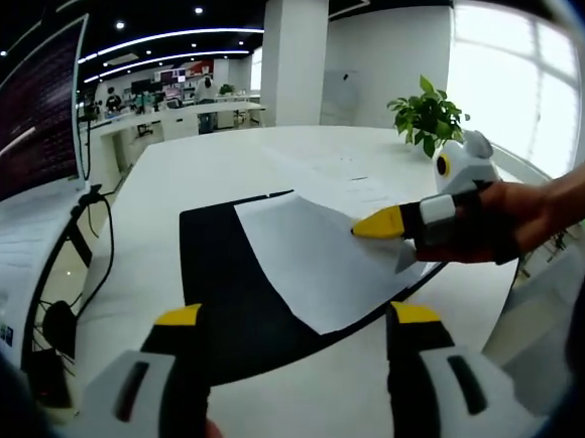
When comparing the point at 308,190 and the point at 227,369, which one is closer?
the point at 227,369

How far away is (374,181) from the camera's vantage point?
1.705 ft

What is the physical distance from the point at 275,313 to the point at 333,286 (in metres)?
0.08

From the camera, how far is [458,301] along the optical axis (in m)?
0.23

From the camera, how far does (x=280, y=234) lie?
1.122 feet

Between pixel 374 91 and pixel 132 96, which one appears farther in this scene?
pixel 132 96

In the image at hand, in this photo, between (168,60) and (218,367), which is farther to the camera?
(168,60)

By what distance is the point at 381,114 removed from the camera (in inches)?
100.77

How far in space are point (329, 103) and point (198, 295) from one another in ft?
12.56

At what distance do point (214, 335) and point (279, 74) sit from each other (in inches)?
115.25

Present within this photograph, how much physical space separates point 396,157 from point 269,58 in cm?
263.3

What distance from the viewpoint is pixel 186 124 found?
188.2cm

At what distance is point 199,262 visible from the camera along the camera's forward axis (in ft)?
0.93

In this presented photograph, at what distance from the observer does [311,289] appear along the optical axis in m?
0.25

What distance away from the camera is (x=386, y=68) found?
85.77 inches

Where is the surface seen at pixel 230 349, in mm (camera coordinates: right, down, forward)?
(-65, 137, 184)

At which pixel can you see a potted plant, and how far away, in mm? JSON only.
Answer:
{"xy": [430, 115], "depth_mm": 711}

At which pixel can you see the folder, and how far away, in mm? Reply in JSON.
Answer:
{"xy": [222, 271], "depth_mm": 272}

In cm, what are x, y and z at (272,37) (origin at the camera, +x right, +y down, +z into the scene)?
(-28.7, -249.4, 213.3)
